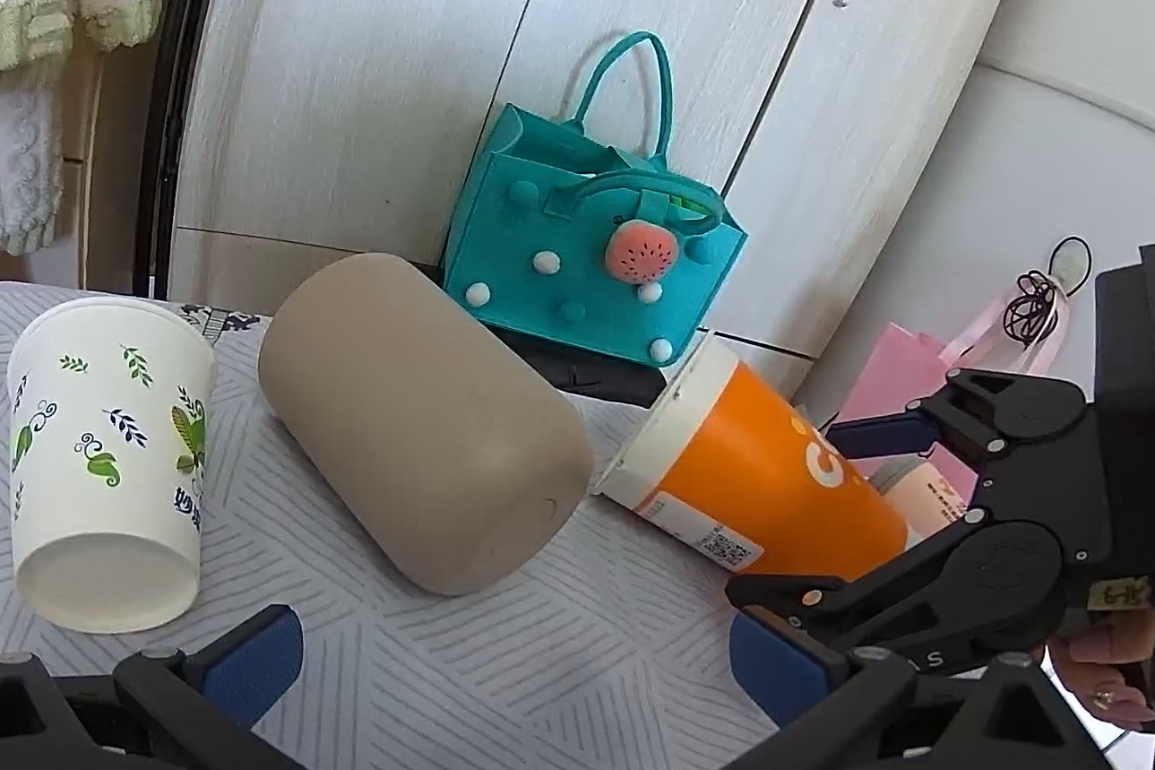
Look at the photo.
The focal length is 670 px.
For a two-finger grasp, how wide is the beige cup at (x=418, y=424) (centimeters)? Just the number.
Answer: 7.2
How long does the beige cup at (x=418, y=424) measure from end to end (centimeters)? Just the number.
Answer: 11.9
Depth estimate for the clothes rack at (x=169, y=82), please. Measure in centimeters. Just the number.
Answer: 64.1
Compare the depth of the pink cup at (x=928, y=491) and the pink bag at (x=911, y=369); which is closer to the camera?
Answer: pink cup
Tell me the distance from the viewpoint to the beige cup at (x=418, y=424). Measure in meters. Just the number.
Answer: 0.189
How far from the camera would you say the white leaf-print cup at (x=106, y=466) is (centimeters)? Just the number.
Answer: 14.2
